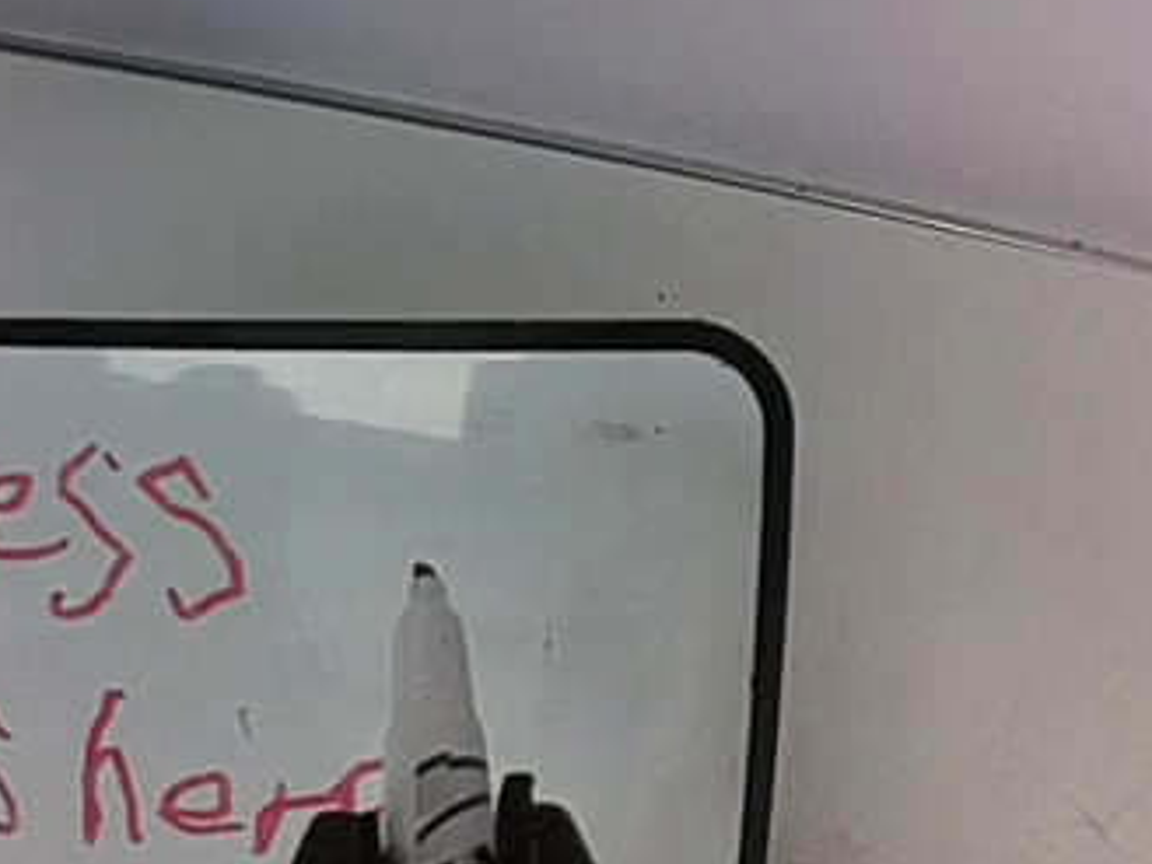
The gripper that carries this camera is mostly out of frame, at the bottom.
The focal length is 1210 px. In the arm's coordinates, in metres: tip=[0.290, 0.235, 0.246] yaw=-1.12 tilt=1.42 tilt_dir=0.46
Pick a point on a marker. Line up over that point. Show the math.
Marker: at (428, 690)
Going straight down, the gripper lands: below the image
Gap right in the image ≈ -0.003 m
Gap up in the image ≈ 0.021 m
Image right, in the arm's axes = (cos(yaw), sin(yaw)) = (cos(-1.12), sin(-1.12)) = (0.436, -0.900)
Image up, in the arm's axes = (-sin(yaw), cos(yaw)) = (0.900, 0.436)
Move = gap right * image right + gap up * image up = -0.003 * (0.436, -0.900) + 0.021 * (0.900, 0.436) = (0.018, 0.012) m
Target = tip + move = (0.290, 0.235) + (0.018, 0.012) = (0.308, 0.247) m
Length of the move = sqrt(0.018^2 + 0.012^2) = 0.022 m
Lined up before the move (within 0.02 m)? 0.022 >= 0.02, so no
